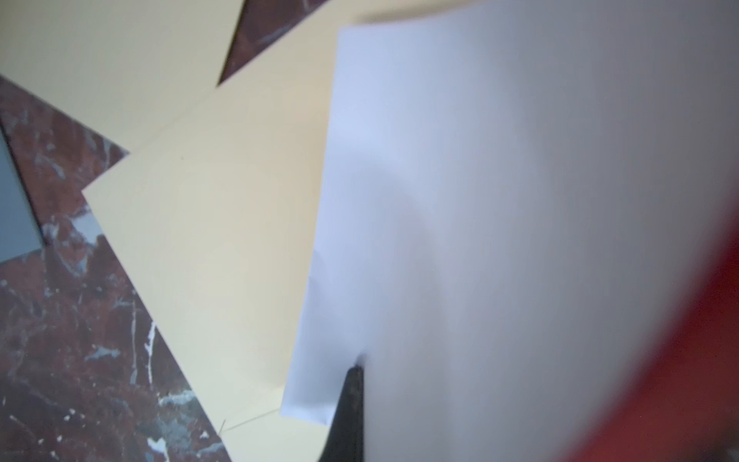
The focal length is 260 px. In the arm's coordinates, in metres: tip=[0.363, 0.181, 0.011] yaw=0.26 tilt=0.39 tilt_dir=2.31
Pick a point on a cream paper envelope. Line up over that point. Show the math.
Cream paper envelope: pixel (121, 63)
Going straight down, the gripper lands at: (364, 376)
Error right in the image: about -0.090 m
Error up in the image: about 0.108 m
Image right, in the arm's axes = (cos(yaw), sin(yaw)) = (cos(0.26), sin(0.26)) = (0.966, 0.257)
Image up, in the arm's axes = (-sin(yaw), cos(yaw)) = (-0.257, 0.966)
Move = error right * image right + error up * image up = -0.090 * (0.966, 0.257) + 0.108 * (-0.257, 0.966) = (-0.115, 0.081) m
Goal = tip + move = (0.363, 0.181) + (-0.115, 0.081) = (0.248, 0.262) m
Distance to move = sqrt((-0.115)^2 + 0.081^2) = 0.141 m
Lined up already (within 0.02 m)? 0.141 >= 0.02, so no
